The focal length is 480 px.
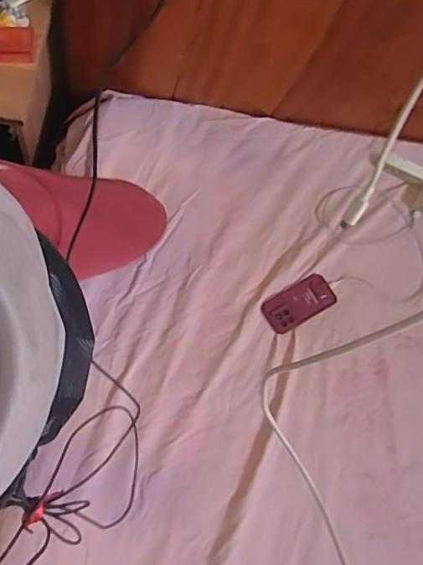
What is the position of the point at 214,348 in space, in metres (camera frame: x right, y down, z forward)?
(-0.011, 0.138, 1.042)

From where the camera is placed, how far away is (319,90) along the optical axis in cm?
109.8

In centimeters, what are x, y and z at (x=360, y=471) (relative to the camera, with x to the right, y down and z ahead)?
(26.9, 37.3, 105.8)

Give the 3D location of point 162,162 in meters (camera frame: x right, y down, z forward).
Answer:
(-0.124, -0.271, 1.100)

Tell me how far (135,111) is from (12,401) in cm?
91.2

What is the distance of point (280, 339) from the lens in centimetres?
108.8

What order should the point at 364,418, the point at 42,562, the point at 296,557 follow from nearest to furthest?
the point at 42,562 → the point at 296,557 → the point at 364,418

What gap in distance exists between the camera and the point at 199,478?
966 millimetres

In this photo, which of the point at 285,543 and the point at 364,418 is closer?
the point at 285,543

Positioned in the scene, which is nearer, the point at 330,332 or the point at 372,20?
the point at 372,20

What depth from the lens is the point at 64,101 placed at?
44.21 inches

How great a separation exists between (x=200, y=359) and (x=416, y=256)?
0.52 metres

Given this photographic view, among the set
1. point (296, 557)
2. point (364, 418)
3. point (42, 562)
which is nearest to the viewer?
point (42, 562)

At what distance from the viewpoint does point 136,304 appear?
3.383 ft

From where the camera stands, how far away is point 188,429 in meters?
0.99

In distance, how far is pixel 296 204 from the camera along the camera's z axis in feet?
3.81

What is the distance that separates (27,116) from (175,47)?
32.2 centimetres

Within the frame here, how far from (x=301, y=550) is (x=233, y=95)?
0.93 meters

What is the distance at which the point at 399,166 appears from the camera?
121.4 centimetres

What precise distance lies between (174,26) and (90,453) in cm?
84.0

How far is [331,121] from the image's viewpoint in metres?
1.20

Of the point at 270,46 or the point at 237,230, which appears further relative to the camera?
the point at 237,230

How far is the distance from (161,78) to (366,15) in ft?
1.27
